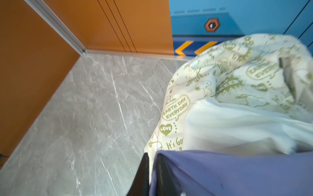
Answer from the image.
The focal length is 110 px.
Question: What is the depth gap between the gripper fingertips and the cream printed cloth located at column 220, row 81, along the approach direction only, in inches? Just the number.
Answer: 7.5

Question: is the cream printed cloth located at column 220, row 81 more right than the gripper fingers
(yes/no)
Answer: Yes

